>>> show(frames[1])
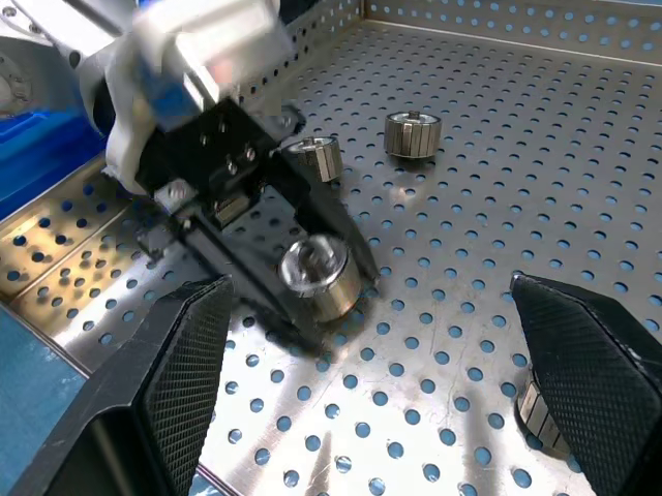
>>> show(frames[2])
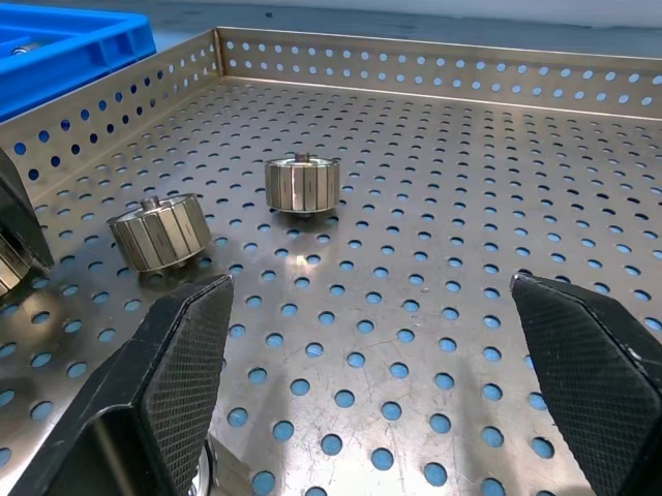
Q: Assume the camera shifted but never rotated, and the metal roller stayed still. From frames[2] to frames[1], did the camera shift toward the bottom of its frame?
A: Yes
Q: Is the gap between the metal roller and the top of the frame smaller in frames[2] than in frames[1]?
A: No
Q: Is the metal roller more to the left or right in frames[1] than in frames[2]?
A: Right
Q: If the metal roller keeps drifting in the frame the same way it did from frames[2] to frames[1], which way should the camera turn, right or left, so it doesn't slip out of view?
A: Right
